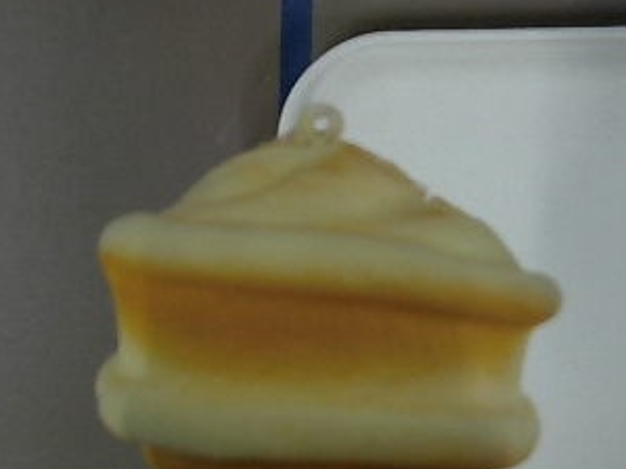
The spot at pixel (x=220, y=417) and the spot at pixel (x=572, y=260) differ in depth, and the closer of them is the spot at pixel (x=220, y=417).
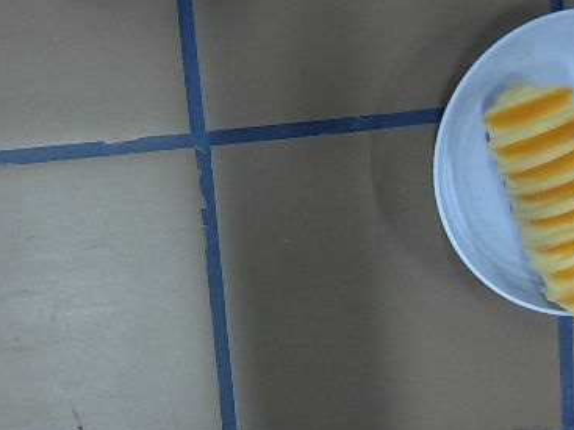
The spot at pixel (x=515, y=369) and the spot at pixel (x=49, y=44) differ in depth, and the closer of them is the spot at pixel (x=49, y=44).
